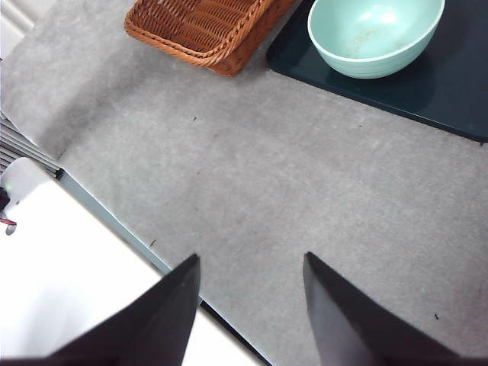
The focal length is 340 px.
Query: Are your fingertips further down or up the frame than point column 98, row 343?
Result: up
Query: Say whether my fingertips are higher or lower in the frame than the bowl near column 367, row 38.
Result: lower
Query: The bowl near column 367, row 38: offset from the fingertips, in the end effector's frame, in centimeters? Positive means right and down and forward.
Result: [12.4, -8.2, 29.4]
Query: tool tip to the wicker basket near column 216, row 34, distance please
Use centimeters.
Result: 40.6
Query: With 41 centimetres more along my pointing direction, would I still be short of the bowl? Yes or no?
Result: no
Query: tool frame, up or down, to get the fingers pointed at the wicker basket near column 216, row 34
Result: up
